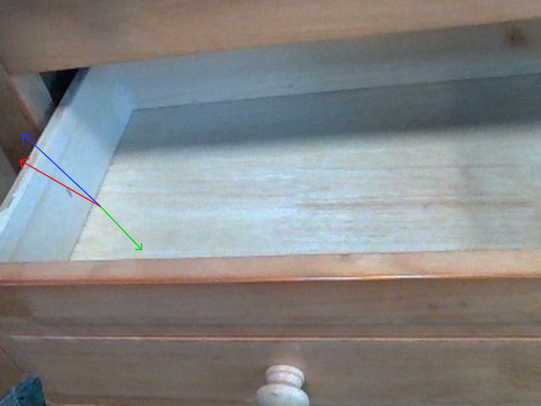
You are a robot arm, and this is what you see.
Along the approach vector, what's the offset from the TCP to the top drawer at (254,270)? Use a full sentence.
Looking down the gripper's axis, the fingertips are behind the top drawer at (254,270) by 138mm.

